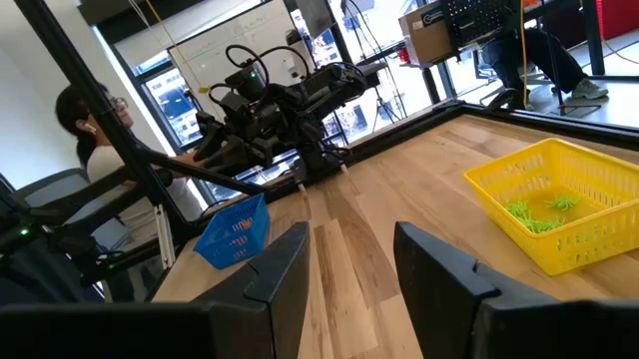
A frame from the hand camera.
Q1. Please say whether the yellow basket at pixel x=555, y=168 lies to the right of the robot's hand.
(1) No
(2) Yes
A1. 2

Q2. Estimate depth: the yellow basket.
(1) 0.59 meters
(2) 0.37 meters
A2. 2

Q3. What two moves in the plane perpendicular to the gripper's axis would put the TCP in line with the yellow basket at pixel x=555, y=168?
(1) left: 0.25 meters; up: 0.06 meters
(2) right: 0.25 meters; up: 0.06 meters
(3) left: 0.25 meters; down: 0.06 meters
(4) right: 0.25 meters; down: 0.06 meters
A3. 4

